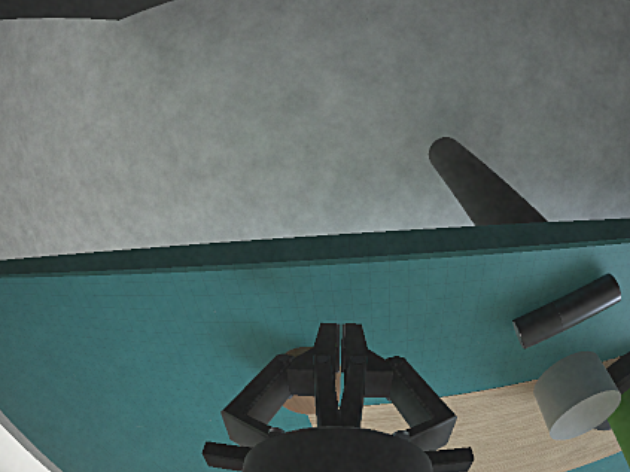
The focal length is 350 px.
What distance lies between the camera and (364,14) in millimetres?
693

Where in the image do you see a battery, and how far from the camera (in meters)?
(566,311), 0.149 meters

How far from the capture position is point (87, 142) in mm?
900

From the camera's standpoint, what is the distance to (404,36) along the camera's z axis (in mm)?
707

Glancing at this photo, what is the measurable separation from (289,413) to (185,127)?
82.3cm

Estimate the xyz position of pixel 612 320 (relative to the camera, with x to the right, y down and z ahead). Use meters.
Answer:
(0.195, 0.055, 0.167)

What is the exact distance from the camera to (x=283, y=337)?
0.628ft

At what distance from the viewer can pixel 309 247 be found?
0.179 metres

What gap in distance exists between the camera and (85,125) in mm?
876

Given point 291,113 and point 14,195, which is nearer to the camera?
point 291,113

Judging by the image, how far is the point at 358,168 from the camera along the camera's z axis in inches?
34.36

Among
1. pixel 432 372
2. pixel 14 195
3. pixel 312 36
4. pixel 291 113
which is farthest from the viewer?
pixel 14 195

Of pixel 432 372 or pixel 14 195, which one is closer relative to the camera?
pixel 432 372

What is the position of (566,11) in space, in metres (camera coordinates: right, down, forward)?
(0.622, -0.583, 0.598)

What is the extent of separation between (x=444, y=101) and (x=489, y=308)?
733 millimetres

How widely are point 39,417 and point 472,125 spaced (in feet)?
3.375

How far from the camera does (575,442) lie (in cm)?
24.1

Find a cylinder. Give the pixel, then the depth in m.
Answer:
[575, 395], 0.158 m

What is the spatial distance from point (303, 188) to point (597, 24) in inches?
37.04
